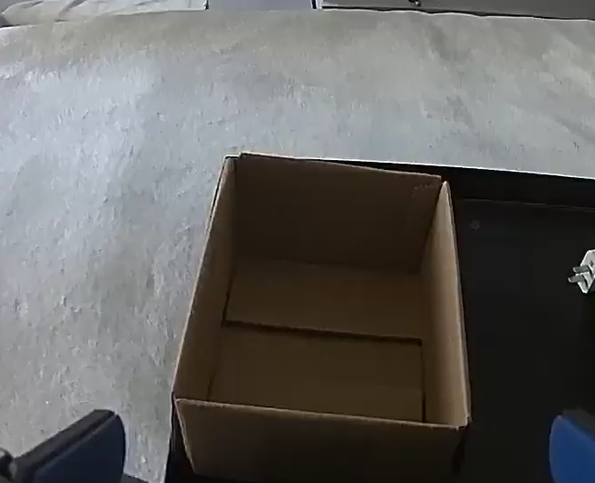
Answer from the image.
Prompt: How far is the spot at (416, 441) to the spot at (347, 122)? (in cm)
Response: about 42.5 cm

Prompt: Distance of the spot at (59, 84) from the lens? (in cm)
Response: about 72.5 cm

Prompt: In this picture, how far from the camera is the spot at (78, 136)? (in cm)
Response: about 64.5 cm

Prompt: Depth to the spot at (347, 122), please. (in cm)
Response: about 67.3 cm

